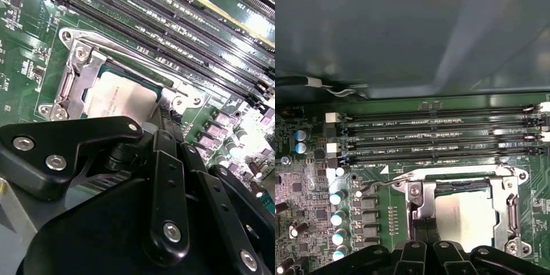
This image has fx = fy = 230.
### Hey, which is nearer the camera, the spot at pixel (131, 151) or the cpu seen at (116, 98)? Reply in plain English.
Comparing how far the spot at pixel (131, 151) and the cpu seen at (116, 98) are from the camera, the nearer is the spot at pixel (131, 151).

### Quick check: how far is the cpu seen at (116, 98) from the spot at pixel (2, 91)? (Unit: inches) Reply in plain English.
The spot at pixel (2, 91) lies at a distance from the cpu seen at (116, 98) of about 3.2in.

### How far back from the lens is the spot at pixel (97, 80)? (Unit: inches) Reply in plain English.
The spot at pixel (97, 80) lies at roughly 5.8in from the camera.

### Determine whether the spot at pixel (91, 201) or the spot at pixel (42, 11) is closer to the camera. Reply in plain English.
Out of the spot at pixel (91, 201) and the spot at pixel (42, 11), closest to the camera is the spot at pixel (91, 201).

